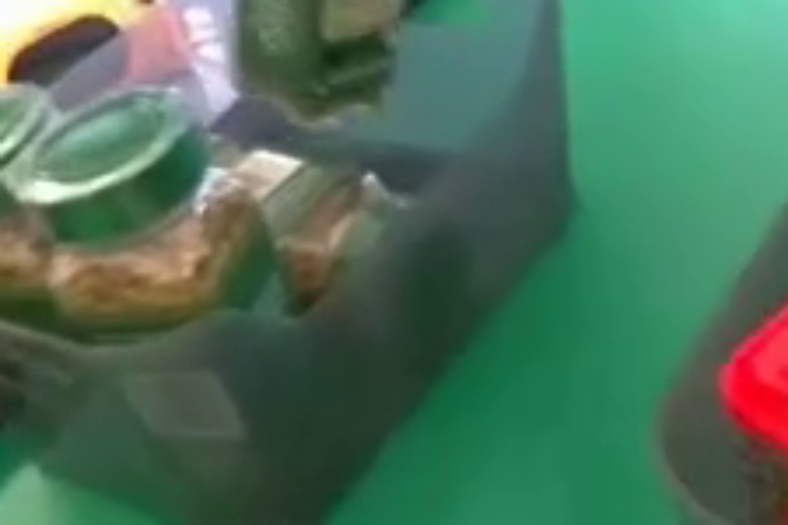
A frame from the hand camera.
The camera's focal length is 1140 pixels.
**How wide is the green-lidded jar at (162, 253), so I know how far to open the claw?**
Roughly 4.7 cm.

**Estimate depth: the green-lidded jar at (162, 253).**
Roughly 26.9 cm.

